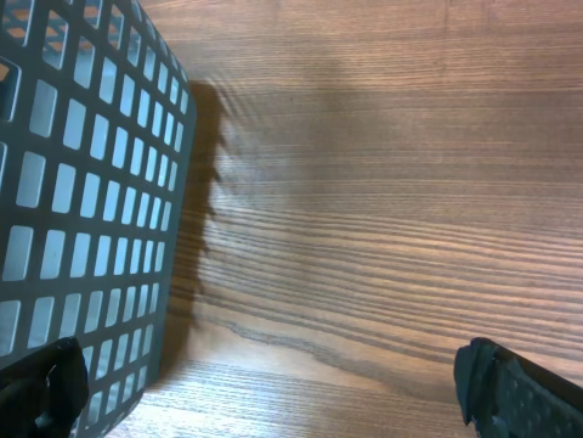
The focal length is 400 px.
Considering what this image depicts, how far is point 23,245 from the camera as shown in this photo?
0.18 meters

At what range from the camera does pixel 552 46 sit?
34.9 centimetres

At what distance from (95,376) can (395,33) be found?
0.39 meters

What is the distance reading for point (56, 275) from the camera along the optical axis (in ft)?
0.69

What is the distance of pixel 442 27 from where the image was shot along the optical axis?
372 millimetres

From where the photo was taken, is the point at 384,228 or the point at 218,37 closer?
the point at 384,228

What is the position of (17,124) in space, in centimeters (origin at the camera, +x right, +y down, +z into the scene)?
(-12.5, -4.3, 17.4)

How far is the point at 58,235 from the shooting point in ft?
0.69

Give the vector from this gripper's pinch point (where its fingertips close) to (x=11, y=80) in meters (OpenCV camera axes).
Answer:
(-0.120, -0.096, 0.074)

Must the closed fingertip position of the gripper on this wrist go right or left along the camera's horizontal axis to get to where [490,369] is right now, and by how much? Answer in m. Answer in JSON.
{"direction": "right", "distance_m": 0.048}

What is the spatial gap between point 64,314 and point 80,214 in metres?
0.06

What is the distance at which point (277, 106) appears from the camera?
0.40 meters

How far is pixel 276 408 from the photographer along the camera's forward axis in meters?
0.36

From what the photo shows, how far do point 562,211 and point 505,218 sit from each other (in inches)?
1.71

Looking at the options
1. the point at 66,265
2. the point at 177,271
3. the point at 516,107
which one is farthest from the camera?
the point at 177,271

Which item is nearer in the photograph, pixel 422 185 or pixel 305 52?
pixel 422 185

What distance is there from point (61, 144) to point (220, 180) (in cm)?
20.2

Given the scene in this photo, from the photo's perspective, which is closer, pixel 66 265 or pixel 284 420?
pixel 66 265

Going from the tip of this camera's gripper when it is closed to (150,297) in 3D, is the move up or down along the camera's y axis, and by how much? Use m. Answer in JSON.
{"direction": "down", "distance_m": 0.034}

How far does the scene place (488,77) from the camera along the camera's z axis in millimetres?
357

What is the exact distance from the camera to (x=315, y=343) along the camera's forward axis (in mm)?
361

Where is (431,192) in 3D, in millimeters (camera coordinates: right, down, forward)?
(124, -23, 355)

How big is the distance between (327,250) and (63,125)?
0.24m

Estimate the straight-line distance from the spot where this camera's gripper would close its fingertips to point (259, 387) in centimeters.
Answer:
30.0

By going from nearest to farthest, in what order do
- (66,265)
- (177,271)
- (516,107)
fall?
(66,265)
(516,107)
(177,271)

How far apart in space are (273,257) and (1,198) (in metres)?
0.24

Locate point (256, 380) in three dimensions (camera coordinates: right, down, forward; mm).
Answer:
(-33, 151, 368)
